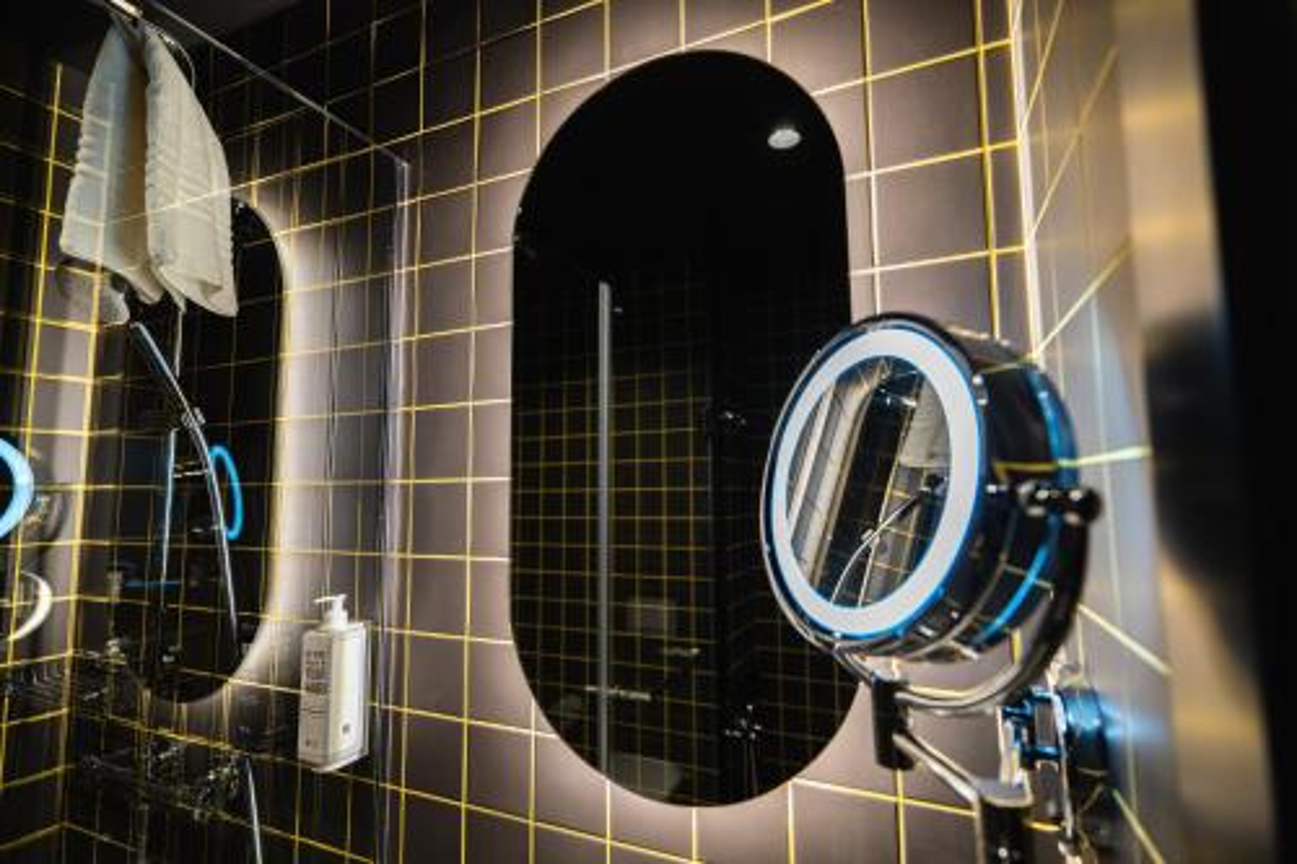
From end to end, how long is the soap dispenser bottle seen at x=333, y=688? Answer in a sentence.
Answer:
It measures roughly 225 mm.
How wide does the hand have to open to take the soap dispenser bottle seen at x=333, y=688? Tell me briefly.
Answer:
About 84 mm across.
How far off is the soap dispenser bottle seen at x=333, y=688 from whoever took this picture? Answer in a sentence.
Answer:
The camera is 924 mm from the soap dispenser bottle seen at x=333, y=688.
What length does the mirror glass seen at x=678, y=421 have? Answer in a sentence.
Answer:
It comes to about 863 mm.
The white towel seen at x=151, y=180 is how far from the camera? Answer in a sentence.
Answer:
The camera is 828 mm from the white towel seen at x=151, y=180.
